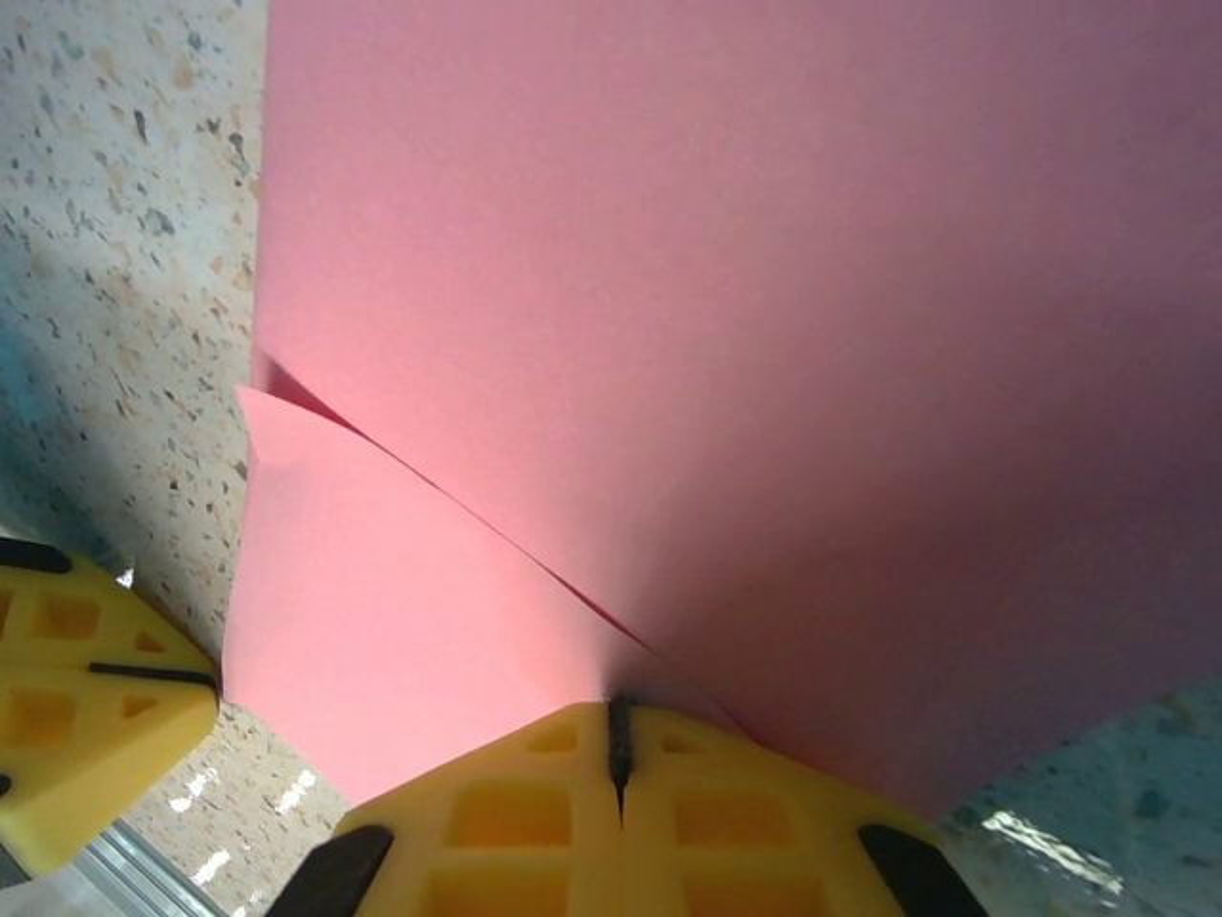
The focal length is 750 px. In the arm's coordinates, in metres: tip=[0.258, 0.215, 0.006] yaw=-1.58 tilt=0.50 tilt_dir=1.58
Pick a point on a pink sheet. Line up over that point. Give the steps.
Pink sheet: at (799, 316)
Spot straight below the gripper: (630, 736)
Offset right in the picture ≈ 0.017 m
Offset up in the picture ≈ 0.056 m
Picture right, in the arm's axes = (cos(yaw), sin(yaw)) = (cos(-1.58), sin(-1.58)) = (-0.009, -1.000)
Picture up, in the arm's axes = (-sin(yaw), cos(yaw)) = (1.000, -0.009)
Move = offset right × picture right + offset up × picture up = 0.017 × (-0.009, -1.000) + 0.056 × (1.000, -0.009) = (0.056, -0.018) m
New position = tip + move = (0.258, 0.215) + (0.056, -0.018) = (0.314, 0.197) m
Length of the move = √(0.056² + (-0.018)²) = 0.059 m
Lined up to begin with (within 0.02 m)? 0.059 ≥ 0.02, so no
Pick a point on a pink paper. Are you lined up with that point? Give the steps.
Pink paper: at (396, 639)
Spot straight below the gripper: (630, 736)
Offset right in the picture ≈ -0.039 m
Offset up in the picture ≈ 0.000 m
Picture right, in the arm's axes = (cos(yaw), sin(yaw)) = (cos(-1.58), sin(-1.58)) = (-0.009, -1.000)
Picture up, in the arm's axes = (-sin(yaw), cos(yaw)) = (1.000, -0.009)
Move = offset right × picture right + offset up × picture up = -0.039 × (-0.009, -1.000) + 0.000 × (1.000, -0.009) = (0.000, 0.039) m
New position = tip + move = (0.258, 0.215) + (0.000, 0.039) = (0.258, 0.254) m
Length of the move = √(0.000² + 0.039²) = 0.039 m
Lined up (within 0.02 m)? 0.039 ≥ 0.02, so no
